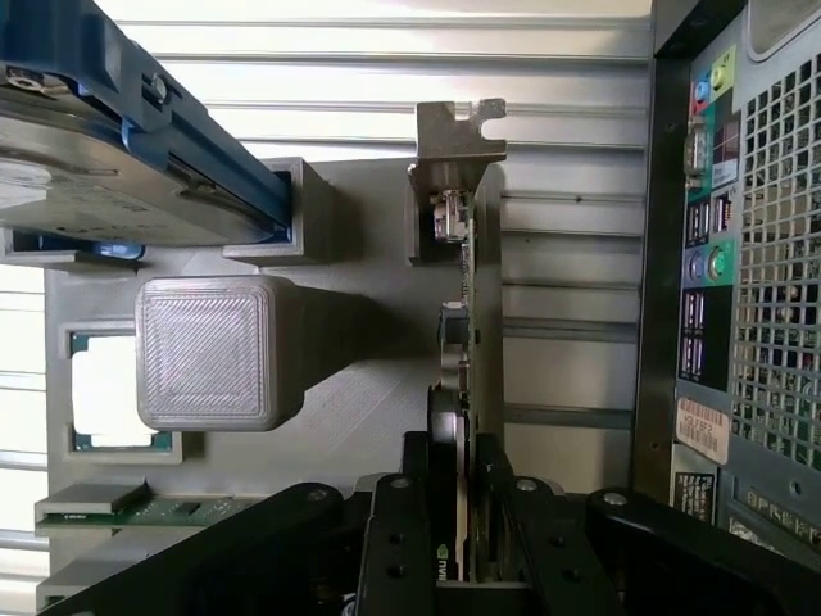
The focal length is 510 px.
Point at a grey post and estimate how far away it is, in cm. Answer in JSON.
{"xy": [212, 353], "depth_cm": 9.1}
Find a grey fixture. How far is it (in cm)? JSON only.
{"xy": [358, 371], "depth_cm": 23.2}
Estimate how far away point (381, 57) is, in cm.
23.8
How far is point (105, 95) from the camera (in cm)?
9.1
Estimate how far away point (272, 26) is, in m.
0.24
